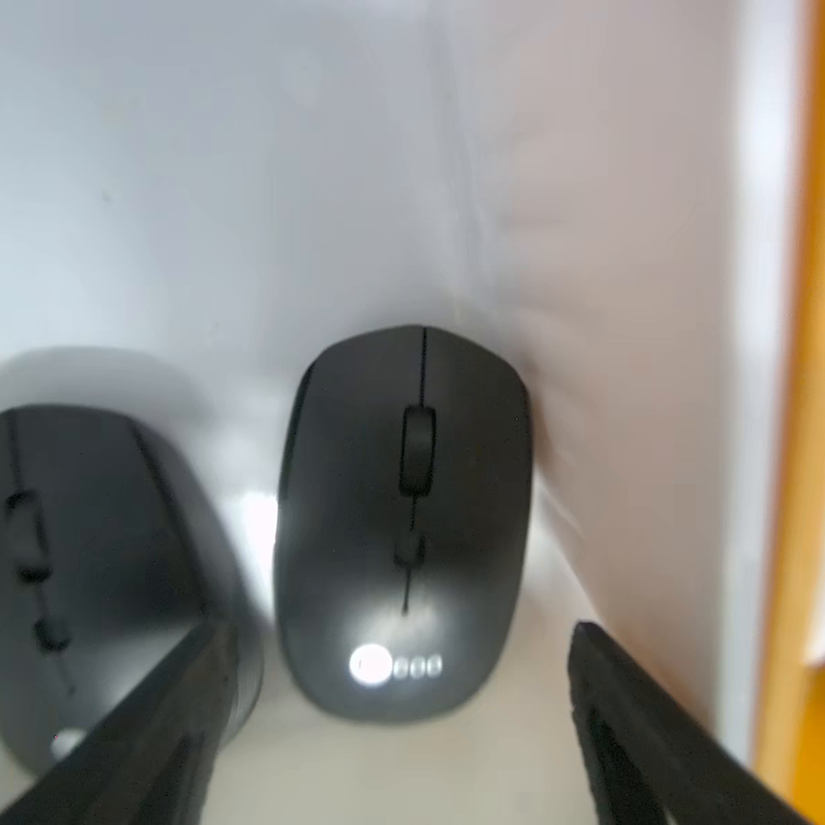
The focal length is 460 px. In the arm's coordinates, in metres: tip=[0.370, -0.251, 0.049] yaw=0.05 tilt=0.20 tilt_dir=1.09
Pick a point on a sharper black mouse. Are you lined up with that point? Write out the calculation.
Sharper black mouse: at (403, 520)
Going straight down, the gripper lands at: (400, 636)
Offset right in the picture ≈ 0.001 m
Offset up in the picture ≈ 0.024 m
Picture right, in the arm's axes = (cos(yaw), sin(yaw)) = (cos(0.05), sin(0.05)) = (0.999, 0.050)
Picture up, in the arm's axes = (-sin(yaw), cos(yaw)) = (-0.050, 0.999)
Move = offset right · picture right + offset up · picture up = 0.001 · (0.999, 0.050) + 0.024 · (-0.050, 0.999) = (0.000, 0.024) m
New position = tip + move = (0.370, -0.251) + (0.000, 0.024) = (0.370, -0.227) m
Distance to move = √(0.000² + 0.024²) = 0.024 m
Lined up (within 0.02 m)? 0.024 ≥ 0.02, so no
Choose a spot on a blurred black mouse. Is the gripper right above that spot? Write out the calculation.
Blurred black mouse: at (72, 570)
Going straight down, the gripper lands at: (400, 636)
Offset right in the picture ≈ -0.071 m
Offset up in the picture ≈ 0.013 m
Picture right, in the arm's axes = (cos(yaw), sin(yaw)) = (cos(0.05), sin(0.05)) = (0.999, 0.050)
Picture up, in the arm's axes = (-sin(yaw), cos(yaw)) = (-0.050, 0.999)
Move = offset right · picture right + offset up · picture up = -0.071 · (0.999, 0.050) + 0.013 · (-0.050, 0.999) = (-0.072, 0.009) m
New position = tip + move = (0.370, -0.251) + (-0.072, 0.009) = (0.298, -0.242) m
Distance to move = √((-0.072)² + 0.009²) = 0.073 m
Lined up (within 0.02 m)? 0.073 ≥ 0.02, so no
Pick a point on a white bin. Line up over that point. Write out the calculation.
White bin: at (179, 179)
Going straight down, the gripper lands at: (400, 636)
Offset right in the picture ≈ -0.044 m
Offset up in the picture ≈ 0.089 m
Picture right, in the arm's axes = (cos(yaw), sin(yaw)) = (cos(0.05), sin(0.05)) = (0.999, 0.050)
Picture up, in the arm's axes = (-sin(yaw), cos(yaw)) = (-0.050, 0.999)
Move = offset right · picture right + offset up · picture up = -0.044 · (0.999, 0.050) + 0.089 · (-0.050, 0.999) = (-0.048, 0.087) m
New position = tip + move = (0.370, -0.251) + (-0.048, 0.087) = (0.322, -0.164) m
Distance to move = √((-0.048)² + 0.087²) = 0.099 m
Lined up already (within 0.02 m)? 0.099 ≥ 0.02, so no
